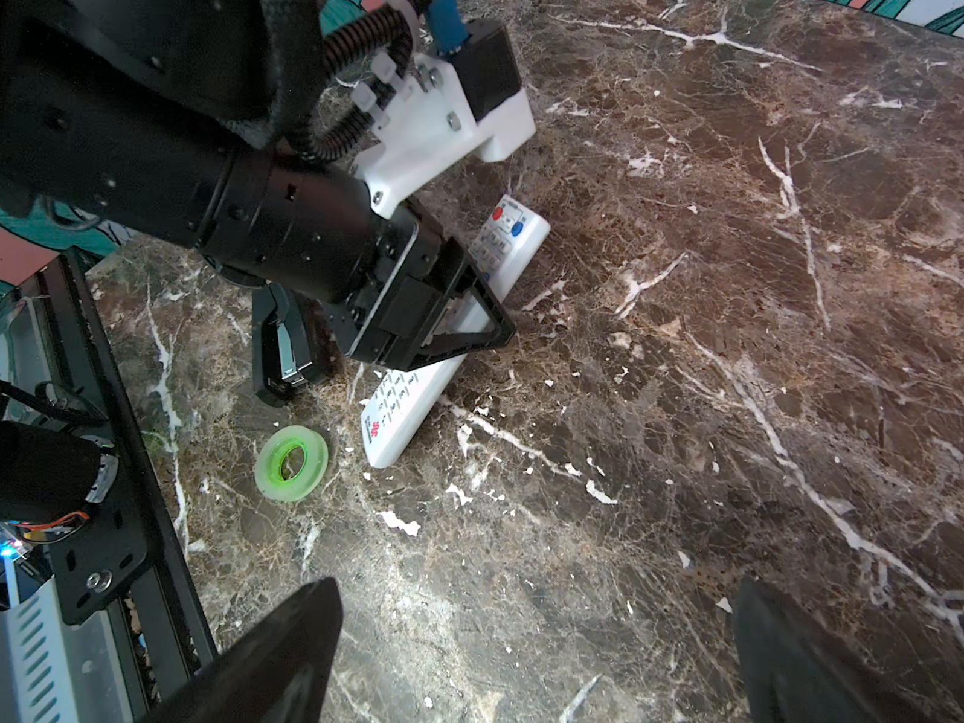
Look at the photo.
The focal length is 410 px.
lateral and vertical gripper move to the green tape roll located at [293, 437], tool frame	6.9 inches to the left, 3.5 inches down
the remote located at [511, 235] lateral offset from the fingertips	0.4 inches to the left
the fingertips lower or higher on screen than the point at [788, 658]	Higher
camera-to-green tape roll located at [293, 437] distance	12.0 inches
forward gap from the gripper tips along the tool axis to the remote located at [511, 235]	7.1 inches
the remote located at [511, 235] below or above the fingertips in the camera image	Above
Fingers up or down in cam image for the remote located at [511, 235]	Up
